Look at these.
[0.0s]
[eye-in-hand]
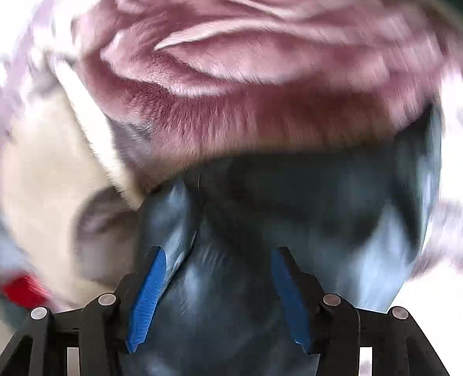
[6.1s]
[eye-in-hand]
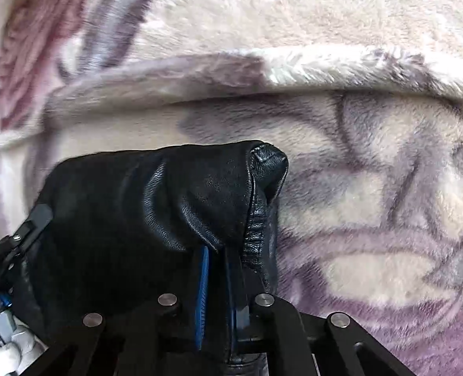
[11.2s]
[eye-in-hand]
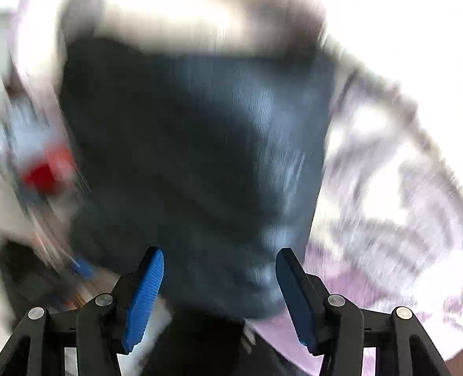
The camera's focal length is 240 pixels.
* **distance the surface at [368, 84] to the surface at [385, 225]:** 0.106 m
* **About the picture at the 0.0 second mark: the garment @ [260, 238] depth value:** 0.147 m
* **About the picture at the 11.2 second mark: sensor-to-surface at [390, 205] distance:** 0.157 m
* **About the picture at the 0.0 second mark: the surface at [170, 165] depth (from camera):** 0.200 m
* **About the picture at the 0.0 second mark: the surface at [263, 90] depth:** 0.178 m
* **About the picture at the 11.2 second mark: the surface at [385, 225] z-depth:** 0.164 m
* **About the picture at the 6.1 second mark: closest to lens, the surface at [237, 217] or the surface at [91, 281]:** the surface at [237, 217]
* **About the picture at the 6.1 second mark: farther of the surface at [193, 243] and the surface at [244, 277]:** the surface at [193, 243]
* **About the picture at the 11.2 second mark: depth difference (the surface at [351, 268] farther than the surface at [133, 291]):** 0.111 m
